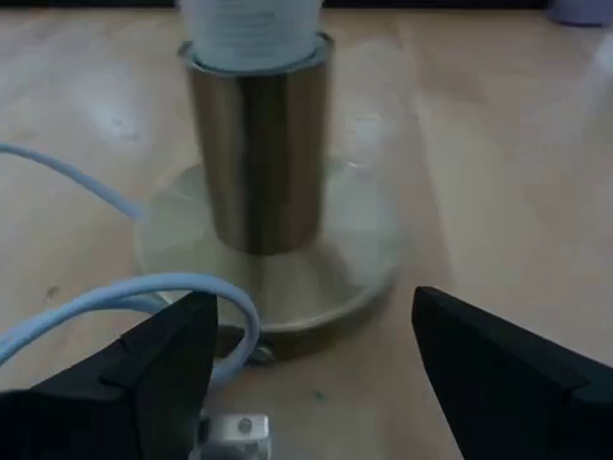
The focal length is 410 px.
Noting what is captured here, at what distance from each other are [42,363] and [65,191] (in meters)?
0.095

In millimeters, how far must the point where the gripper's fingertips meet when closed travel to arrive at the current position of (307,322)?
20

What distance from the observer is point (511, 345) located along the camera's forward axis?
0.242ft

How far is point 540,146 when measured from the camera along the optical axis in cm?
22.3

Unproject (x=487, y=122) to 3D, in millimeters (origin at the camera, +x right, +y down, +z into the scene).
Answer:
(102, -61, 242)

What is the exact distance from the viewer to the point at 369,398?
4.74 inches

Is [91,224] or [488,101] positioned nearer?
[91,224]

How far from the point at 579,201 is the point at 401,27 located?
241 millimetres

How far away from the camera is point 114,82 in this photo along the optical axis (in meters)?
0.280

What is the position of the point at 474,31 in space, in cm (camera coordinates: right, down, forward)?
(14.0, -16.6, 35.5)

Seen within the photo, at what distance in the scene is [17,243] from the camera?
163 millimetres

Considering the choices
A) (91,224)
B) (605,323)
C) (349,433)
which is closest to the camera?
(349,433)

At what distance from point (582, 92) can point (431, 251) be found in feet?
0.618

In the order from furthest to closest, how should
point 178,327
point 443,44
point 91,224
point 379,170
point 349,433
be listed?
point 443,44, point 379,170, point 91,224, point 349,433, point 178,327

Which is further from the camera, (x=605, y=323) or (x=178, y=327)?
(x=605, y=323)

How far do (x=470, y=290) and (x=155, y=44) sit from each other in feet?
1.032

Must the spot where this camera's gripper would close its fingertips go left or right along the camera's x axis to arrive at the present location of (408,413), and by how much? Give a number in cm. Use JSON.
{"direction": "right", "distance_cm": 2.6}

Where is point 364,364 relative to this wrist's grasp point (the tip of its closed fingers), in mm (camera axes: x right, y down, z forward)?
(15, 21, 18)

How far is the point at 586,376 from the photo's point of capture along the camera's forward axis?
0.064 meters

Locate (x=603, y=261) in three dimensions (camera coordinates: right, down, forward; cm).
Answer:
(11.2, 1.2, 16.3)

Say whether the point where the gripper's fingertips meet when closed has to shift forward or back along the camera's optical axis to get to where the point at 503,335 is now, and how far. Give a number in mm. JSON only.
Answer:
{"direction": "back", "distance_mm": 32}

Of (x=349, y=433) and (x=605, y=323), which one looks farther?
(x=605, y=323)

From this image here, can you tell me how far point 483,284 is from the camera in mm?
153

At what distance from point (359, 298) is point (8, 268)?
13.5cm

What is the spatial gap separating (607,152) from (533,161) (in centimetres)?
4.1

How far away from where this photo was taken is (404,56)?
1.030ft

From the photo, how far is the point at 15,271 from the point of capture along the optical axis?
0.499 feet
